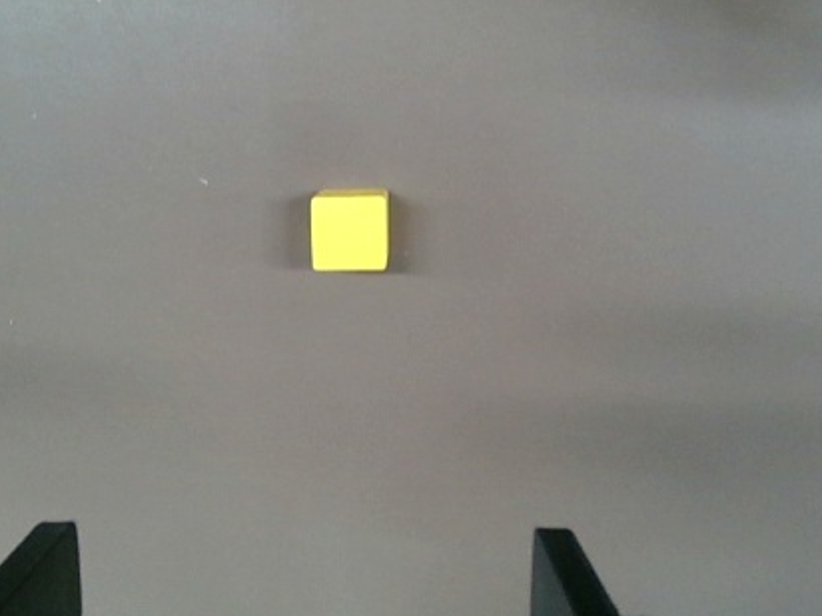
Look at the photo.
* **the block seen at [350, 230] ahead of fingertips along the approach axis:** 35.1 centimeters
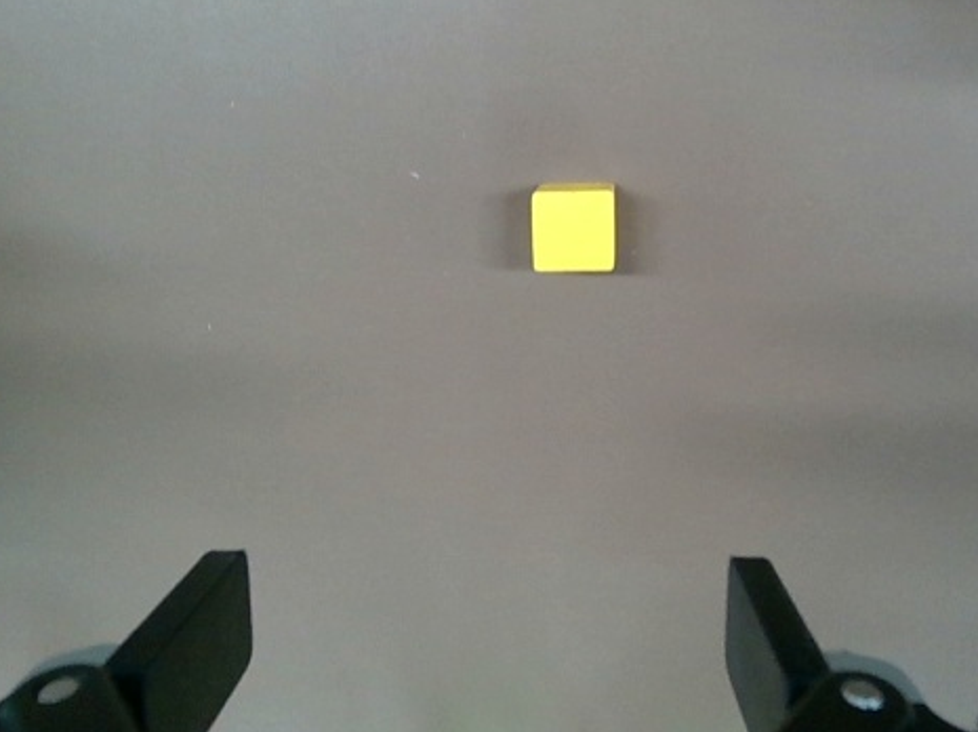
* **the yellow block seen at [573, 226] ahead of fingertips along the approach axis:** 33.5 centimeters
